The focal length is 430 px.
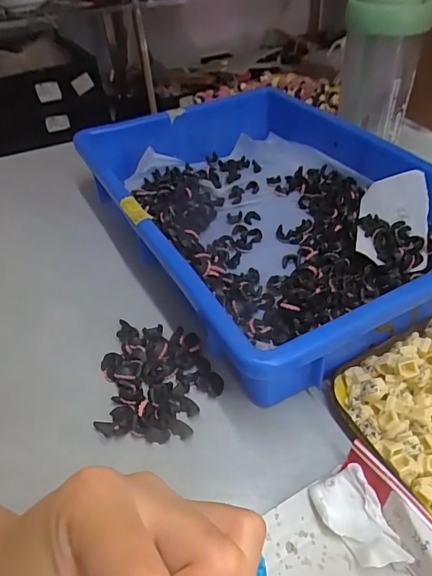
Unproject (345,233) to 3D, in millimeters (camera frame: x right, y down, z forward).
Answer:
(116, -47, 386)

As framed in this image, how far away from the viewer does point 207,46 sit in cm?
254.1

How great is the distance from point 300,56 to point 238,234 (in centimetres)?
247.4

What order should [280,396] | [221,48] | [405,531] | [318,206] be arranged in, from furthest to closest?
[221,48] > [318,206] > [280,396] > [405,531]

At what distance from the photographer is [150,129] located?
49.9 cm

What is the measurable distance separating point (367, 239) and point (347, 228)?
0.04m

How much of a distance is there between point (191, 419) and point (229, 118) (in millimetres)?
387

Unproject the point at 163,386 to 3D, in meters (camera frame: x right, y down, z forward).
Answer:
(-0.036, 0.068, 0.291)

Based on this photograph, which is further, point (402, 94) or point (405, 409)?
point (402, 94)

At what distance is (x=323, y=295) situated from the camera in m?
0.31

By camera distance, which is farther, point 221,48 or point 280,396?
point 221,48

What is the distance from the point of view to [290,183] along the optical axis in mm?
466

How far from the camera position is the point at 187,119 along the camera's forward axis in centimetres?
50.5

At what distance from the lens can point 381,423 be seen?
0.23 meters

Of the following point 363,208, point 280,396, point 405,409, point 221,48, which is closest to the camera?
point 405,409

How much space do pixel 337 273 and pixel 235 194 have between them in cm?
16.2

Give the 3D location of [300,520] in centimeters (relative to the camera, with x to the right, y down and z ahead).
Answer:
(4.6, 12.5, 21.6)

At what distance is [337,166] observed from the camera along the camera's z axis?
0.45 meters

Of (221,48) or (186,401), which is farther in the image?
(221,48)

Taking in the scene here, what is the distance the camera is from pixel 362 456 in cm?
21.9

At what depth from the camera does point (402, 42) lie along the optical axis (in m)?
0.43

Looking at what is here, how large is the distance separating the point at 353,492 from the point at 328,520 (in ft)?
0.07

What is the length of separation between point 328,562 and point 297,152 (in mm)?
410
